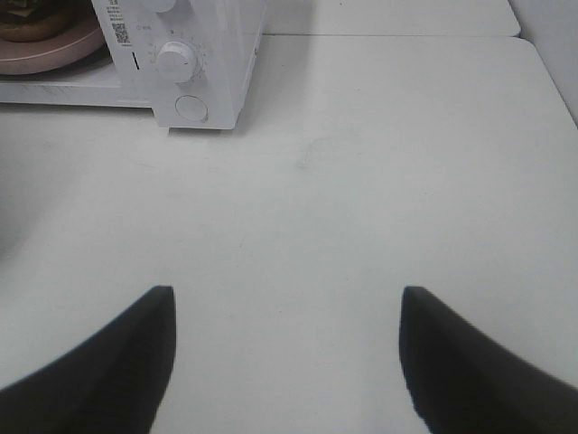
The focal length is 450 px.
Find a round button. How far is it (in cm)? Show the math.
Pixel: (190, 106)
Endpoints: (176, 108), (207, 108)
Size in the image = 207 - 176 = 31 px
True size ≈ 3.5 cm
Depth = focal length · true size / size in the image = 450 · 3.5 / 31 = 50.8 cm
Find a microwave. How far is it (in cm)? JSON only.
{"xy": [175, 58], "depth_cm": 44.4}
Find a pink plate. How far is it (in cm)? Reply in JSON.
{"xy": [21, 58], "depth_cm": 51.3}
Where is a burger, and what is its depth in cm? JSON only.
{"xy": [27, 20], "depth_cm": 56.9}
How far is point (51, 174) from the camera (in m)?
0.51
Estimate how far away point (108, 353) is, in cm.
8.2
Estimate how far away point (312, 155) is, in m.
0.52
